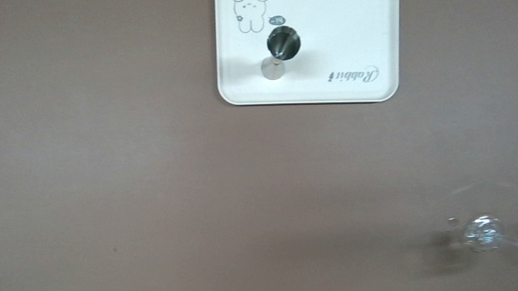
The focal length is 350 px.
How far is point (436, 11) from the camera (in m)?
0.592
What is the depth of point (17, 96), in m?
0.580
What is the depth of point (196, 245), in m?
0.613
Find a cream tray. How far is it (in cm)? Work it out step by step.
Location: (338, 13)
Opposite edges: (216, 41), (398, 41)
Apparent size = 398 − 216 = 182 px
Actual size ≈ 31.2 cm
Depth = focal length × actual size / apparent size = 350 × 31.2 / 182 = 60.0 cm
